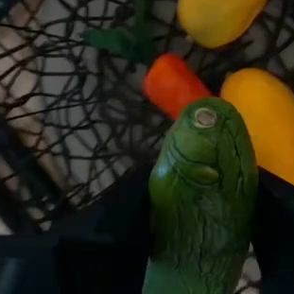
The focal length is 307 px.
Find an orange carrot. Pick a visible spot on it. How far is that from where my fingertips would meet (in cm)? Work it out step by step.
Where the fingertips would meet: pixel (202, 180), depth ≈ 11.0 cm
Orange carrot: pixel (174, 84), depth ≈ 23.3 cm
Ahead = object depth - fingertip depth = 23.3 - 11.0 = 12.3 cm
Right of the fingertips ≈ -1.0 cm
Down from the fingertips ≈ -5.1 cm
Distance = sqrt(ahead^2 + right^2 + down^2) = sqrt(12.3^2 + (-1.0)^2 + (-5.1)^2) = 13.4 cm
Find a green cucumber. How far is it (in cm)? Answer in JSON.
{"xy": [200, 195], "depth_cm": 7.9}
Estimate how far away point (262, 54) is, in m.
0.26
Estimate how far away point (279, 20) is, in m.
0.25
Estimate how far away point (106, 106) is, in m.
0.29
